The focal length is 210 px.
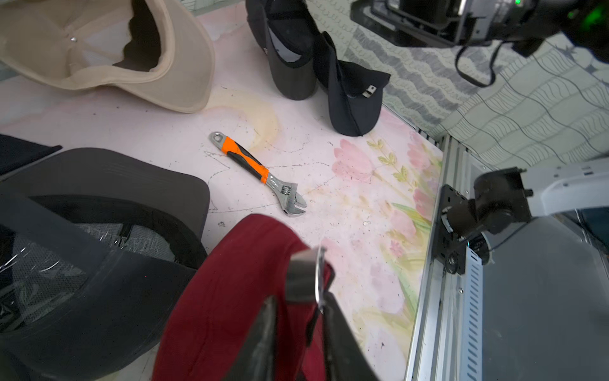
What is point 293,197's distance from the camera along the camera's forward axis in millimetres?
365

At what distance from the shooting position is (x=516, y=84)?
51.4 cm

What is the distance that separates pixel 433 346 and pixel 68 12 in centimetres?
74.6

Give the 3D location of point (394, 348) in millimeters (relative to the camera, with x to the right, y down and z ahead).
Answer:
(142, 231, 322)

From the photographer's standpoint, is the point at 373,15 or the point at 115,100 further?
the point at 115,100

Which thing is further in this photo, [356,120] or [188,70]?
[356,120]

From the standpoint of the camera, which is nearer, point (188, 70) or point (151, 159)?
point (151, 159)

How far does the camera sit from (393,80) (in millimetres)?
647

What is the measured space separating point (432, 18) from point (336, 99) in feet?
0.887

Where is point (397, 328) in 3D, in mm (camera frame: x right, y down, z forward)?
(154, 212, 338)

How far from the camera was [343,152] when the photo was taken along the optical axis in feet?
1.550

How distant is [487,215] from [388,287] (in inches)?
8.33

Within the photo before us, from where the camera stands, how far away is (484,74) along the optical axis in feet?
1.746

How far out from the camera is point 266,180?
365 mm

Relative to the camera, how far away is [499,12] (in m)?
0.196

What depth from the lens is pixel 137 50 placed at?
377mm

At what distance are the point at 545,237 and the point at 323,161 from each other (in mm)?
651

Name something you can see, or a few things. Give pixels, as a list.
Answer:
- metal buckle [304, 273]
